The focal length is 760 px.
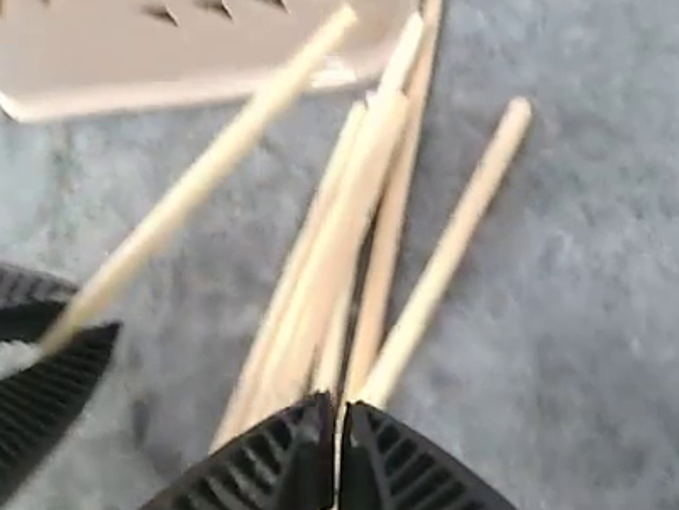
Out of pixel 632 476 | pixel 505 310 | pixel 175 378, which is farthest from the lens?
pixel 175 378

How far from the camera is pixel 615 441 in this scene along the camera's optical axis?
164 millimetres

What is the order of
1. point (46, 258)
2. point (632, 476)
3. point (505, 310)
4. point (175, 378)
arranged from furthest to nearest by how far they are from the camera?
1. point (46, 258)
2. point (175, 378)
3. point (505, 310)
4. point (632, 476)

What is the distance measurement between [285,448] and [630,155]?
12.0cm

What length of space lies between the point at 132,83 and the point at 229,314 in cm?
8.2

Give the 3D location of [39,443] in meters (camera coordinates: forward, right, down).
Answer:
(0.152, -0.058, 0.037)

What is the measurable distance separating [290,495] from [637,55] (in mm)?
148

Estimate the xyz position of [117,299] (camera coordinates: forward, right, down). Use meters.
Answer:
(0.222, -0.063, 0.013)

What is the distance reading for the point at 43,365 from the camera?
169 mm

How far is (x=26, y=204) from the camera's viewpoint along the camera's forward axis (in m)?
0.249

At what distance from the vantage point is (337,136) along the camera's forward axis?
0.217 meters

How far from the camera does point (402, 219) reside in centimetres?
20.0

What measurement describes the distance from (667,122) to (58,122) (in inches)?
7.34

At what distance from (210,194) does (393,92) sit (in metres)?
0.061

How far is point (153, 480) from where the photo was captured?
0.197 meters

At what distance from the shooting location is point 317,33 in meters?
0.209

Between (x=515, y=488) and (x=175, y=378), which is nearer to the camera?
(x=515, y=488)

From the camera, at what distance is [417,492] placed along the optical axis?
0.105 metres

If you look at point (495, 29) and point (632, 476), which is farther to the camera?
point (495, 29)

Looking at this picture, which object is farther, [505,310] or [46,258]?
[46,258]

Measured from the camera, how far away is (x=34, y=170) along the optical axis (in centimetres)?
25.3

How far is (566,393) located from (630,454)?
0.062 feet

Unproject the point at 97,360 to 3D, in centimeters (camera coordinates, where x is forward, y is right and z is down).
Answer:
(17.8, -5.5, 2.4)
